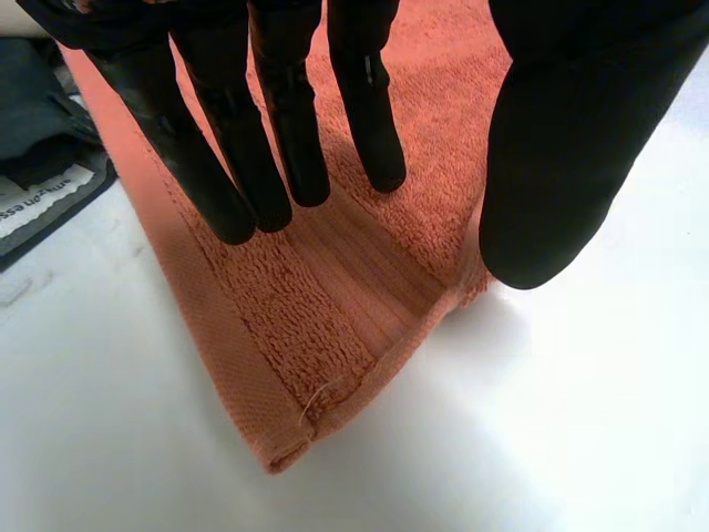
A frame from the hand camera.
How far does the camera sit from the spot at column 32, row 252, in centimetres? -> 18.8 cm
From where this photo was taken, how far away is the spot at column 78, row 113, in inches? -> 8.3 in
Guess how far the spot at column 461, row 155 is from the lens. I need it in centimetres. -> 19.4 cm
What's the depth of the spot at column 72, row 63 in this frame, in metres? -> 0.236 m
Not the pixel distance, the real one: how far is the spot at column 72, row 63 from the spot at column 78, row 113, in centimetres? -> 4.8 cm
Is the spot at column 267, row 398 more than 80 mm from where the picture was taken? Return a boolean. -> true
